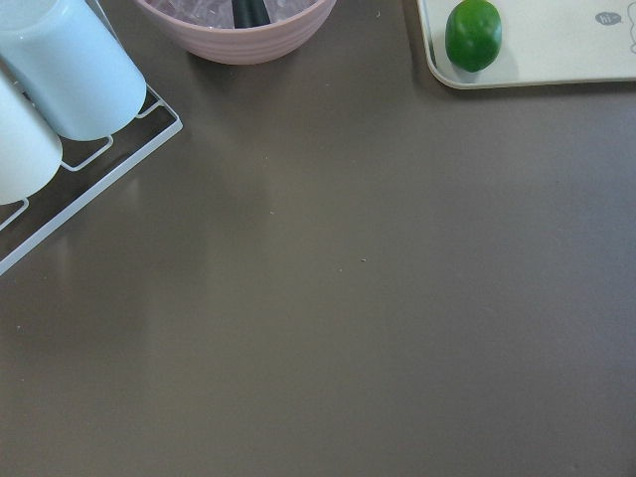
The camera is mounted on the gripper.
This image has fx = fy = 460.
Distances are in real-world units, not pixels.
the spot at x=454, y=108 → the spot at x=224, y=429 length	35.0 centimetres
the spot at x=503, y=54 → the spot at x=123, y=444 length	48.8 centimetres
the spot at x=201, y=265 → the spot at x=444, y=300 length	20.9 centimetres
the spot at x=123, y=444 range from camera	35.4 centimetres
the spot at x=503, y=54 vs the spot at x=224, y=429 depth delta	9.8 centimetres
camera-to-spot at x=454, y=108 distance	44.2 centimetres
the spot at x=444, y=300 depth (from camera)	39.4 centimetres
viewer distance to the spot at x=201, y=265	39.2 centimetres
